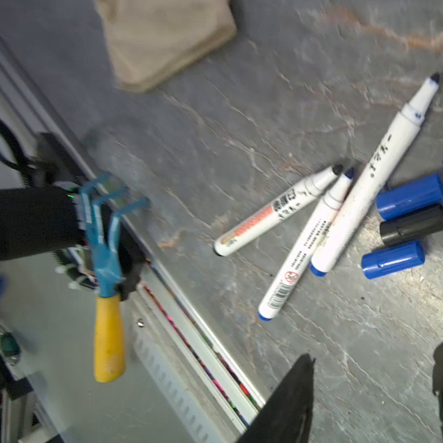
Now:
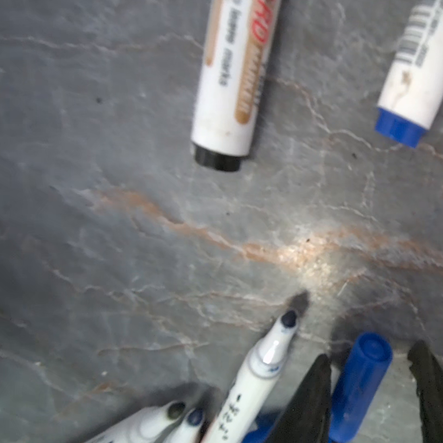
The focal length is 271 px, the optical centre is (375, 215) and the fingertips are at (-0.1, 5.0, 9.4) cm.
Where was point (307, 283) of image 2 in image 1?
out of view
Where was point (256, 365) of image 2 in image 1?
[406, 112]
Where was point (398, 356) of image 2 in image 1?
out of view
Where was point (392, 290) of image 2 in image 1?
out of view
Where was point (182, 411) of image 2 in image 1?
[341, 170]
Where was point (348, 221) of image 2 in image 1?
out of view
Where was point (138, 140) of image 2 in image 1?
out of view
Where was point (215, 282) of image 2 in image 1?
[381, 70]
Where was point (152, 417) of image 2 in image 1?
[322, 173]
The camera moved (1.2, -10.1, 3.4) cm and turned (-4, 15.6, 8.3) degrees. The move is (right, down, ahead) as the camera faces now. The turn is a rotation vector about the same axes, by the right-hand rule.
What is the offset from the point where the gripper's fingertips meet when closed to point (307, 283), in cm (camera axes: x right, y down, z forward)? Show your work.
Match in image 1: out of view, so can't triangulate
Depth by eye ≈ 9.3 cm
Right of the camera = (x - centre x) × depth / focal length = (307 - 375) × 9.3 / 271 = -2.3 cm
Down from the camera = (y - centre y) × depth / focal length = (283 - 215) × 9.3 / 271 = 2.3 cm
From the fingertips = (right, down, depth) - fingertips = (-2.3, 2.3, 9.3) - (-0.1, 5.0, 9.4) = (-2.2, -2.7, -0.1) cm
Would the fingertips close on that exact spot? no
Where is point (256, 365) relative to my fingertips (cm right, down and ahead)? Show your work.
Match in image 1: (406, 112)
Lens distortion: small
With the camera's turn undone = (406, 112) rotated by (4, -15.6, -8.3) degrees = (314, 90)
Disparity in y = 90 - 365 = -275 px
Pixels from centre = 90 - 215 = -125 px
Depth = (focal length × move down - pixels from centre × move ahead) / disparity = (271 × (-10.1) - (-125) × 3.4) / (-275) = (-2737.1 - (-425)) / (-275) = -2312.1 / (-275) = 8.4 cm
Right of the camera ≈ -3.7 cm
Down from the camera ≈ 4.4 cm
From the fingertips = (right, down, depth) - fingertips = (-3.7, 4.4, 8.4) - (-0.1, 5.0, 9.4) = (-3.6, -0.6, -1.0) cm
Would the fingertips close on that exact spot? maybe
